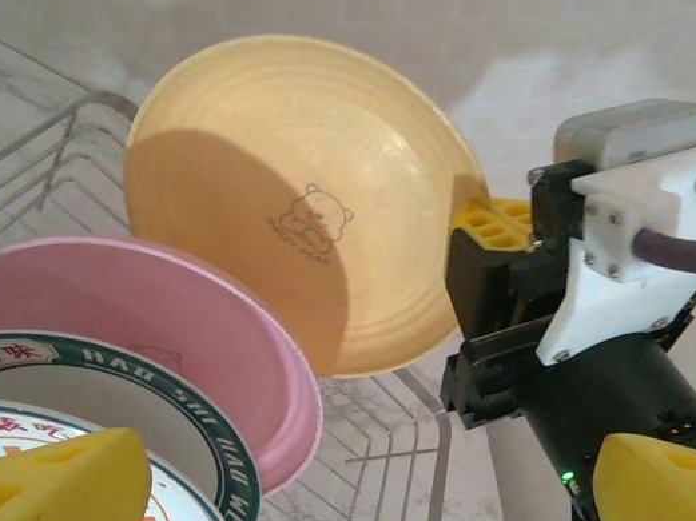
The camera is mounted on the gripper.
How should the gripper move laterally to line up with the pink plate located at (130, 293): to the right or to the left?
Answer:
Left
Is the pink plate located at (130, 293) found to the left or right of the orange plate located at (290, 162) in this wrist-cam image?
Answer:
Left
In the wrist camera image, which vertical direction is the pink plate located at (130, 293) from the orange plate located at (290, 162)? Reply with down or up.
Answer:
Down
